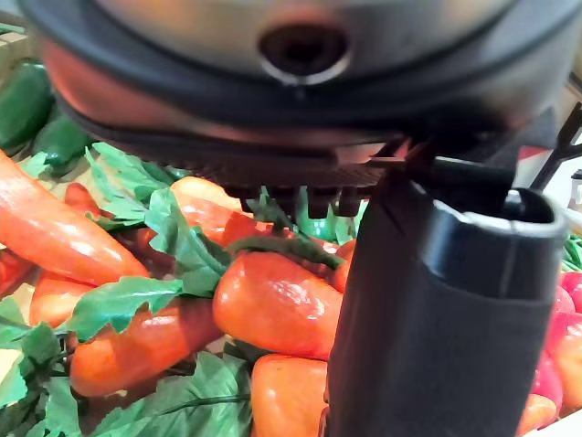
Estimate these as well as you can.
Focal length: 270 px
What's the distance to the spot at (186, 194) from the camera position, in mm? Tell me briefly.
From where the picture was taken, the spot at (186, 194) is about 178 millimeters away.
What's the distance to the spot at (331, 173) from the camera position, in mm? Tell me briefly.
From where the picture was taken, the spot at (331, 173) is about 68 millimeters away.
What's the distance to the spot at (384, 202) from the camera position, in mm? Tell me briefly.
From where the picture was taken, the spot at (384, 202) is about 62 millimeters away.
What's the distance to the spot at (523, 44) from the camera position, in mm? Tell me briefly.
From where the picture was taken, the spot at (523, 44) is about 40 millimeters away.
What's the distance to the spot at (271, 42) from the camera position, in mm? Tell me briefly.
From where the picture was taken, the spot at (271, 42) is about 42 millimeters away.
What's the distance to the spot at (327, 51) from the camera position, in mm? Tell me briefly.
From where the picture was taken, the spot at (327, 51) is about 42 millimeters away.
